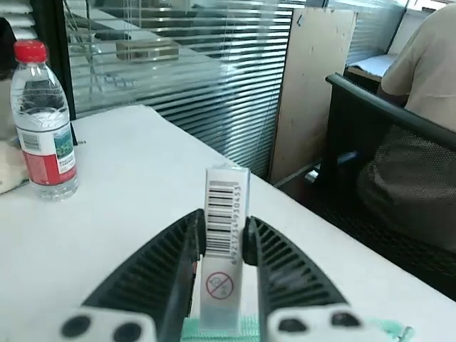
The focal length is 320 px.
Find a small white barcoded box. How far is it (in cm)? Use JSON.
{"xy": [226, 182], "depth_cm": 13.7}
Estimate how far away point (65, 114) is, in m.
0.424
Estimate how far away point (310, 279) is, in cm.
9.7
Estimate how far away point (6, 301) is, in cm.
34.7
